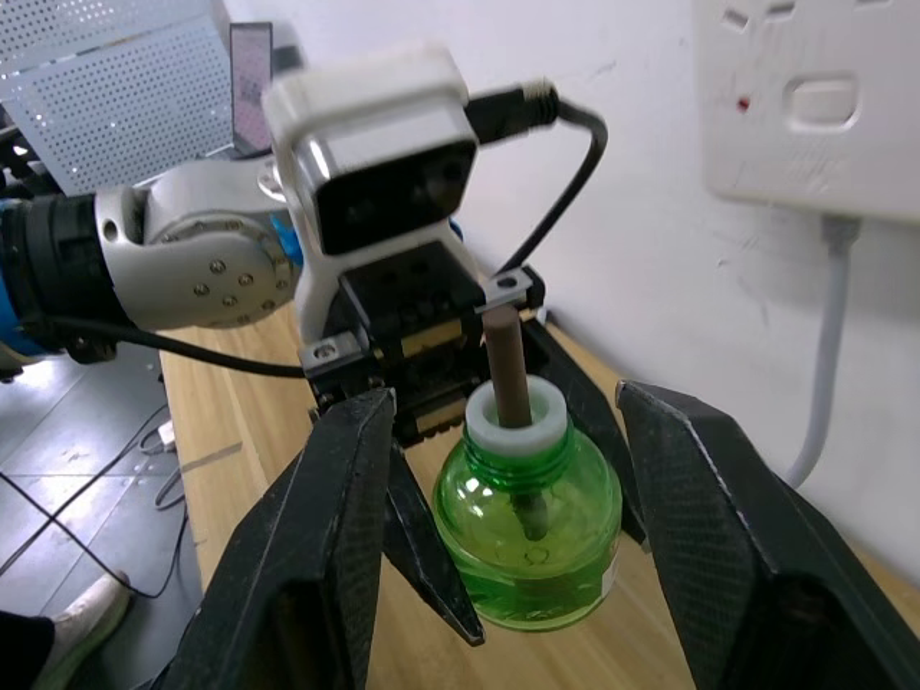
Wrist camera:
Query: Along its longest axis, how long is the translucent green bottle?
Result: about 5.3cm
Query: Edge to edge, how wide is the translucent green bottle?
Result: about 3.7cm
